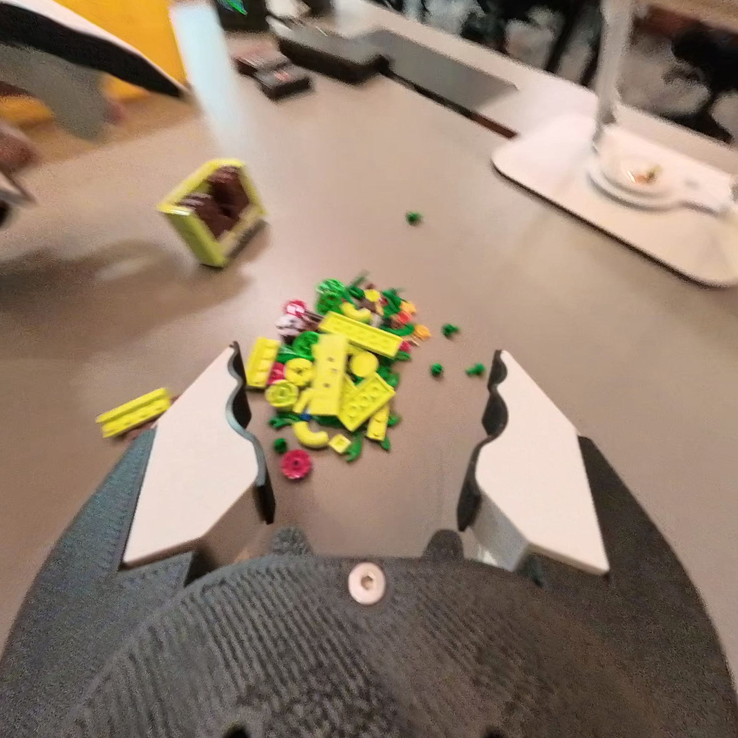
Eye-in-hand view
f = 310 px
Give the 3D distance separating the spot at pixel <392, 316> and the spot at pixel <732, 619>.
Roughly 217 millimeters.

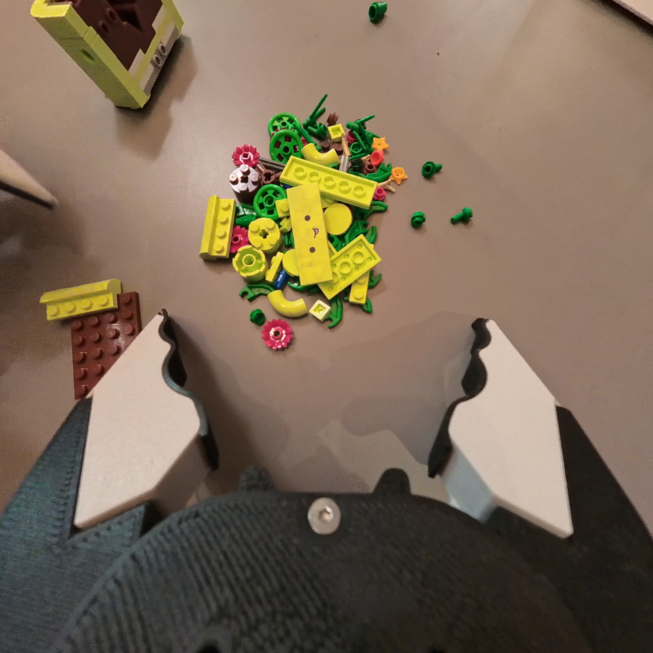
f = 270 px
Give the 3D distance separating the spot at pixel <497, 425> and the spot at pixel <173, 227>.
Roughly 170 millimeters.

